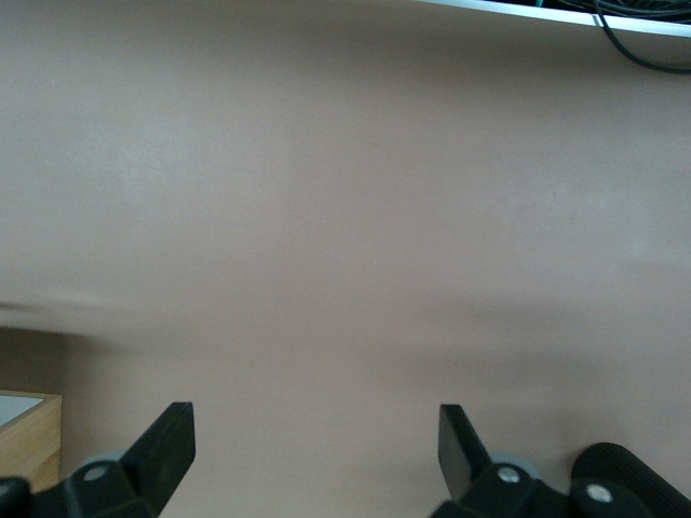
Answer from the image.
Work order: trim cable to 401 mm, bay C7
### Based on this photo, what's the distance between the point at 593,291 and the box at 27,442?
72.5 cm

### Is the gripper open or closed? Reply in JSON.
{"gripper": "open"}

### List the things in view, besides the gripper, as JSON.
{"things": ["plain greyish-beige surface", "black cables", "white edge at the top right", "light wooden object with a pale top or inside"]}

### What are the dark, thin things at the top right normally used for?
They are cables, normally used to carry power or signals.

### Tell me how far into the scene the point at 593,291 sits, measured from the camera.
55.1 cm

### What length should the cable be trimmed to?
401 mm

